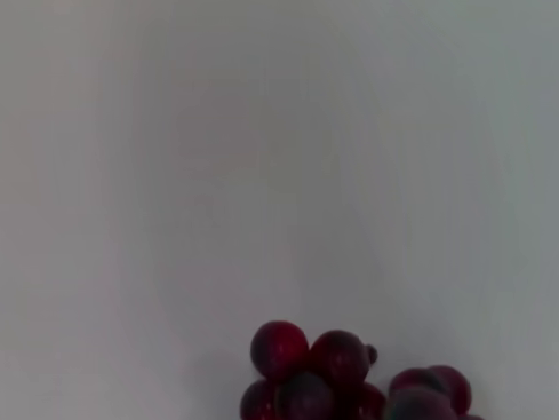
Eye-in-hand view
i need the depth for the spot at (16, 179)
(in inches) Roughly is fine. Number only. 11
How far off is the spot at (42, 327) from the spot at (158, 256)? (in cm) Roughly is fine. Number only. 5
